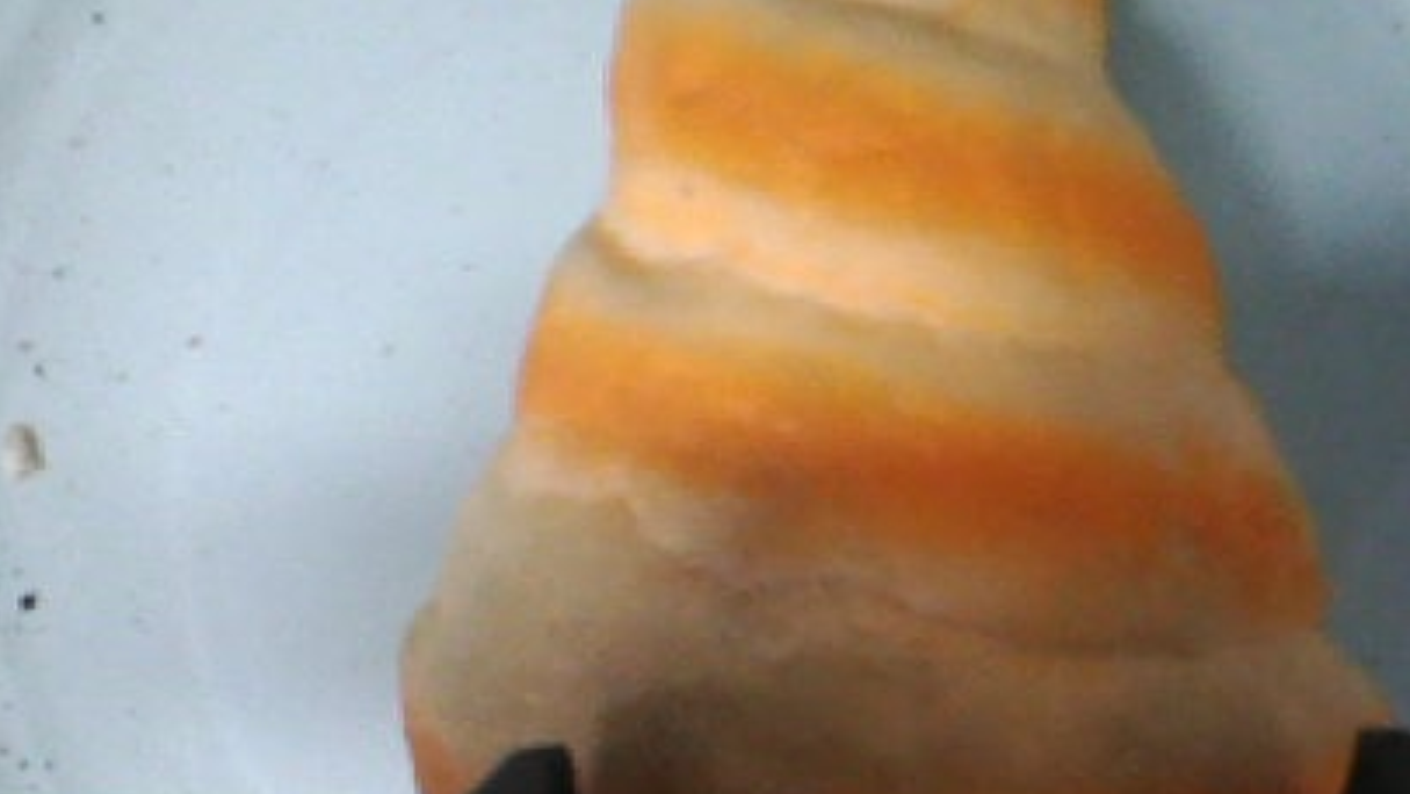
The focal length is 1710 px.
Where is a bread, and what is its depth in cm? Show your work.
Location: (882, 538)
Endpoints: (406, 680), (1229, 376)
Size in pixels = sqrt((1229 - 406)^2 + (680 - 376)^2) = 877 px
Actual size ≈ 7.2 cm
Depth = focal length * actual size / size in pixels = 1710 * 7.2 / 877 = 14.0 cm
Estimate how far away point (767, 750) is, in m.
0.124
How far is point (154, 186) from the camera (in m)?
0.160
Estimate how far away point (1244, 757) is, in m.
0.132
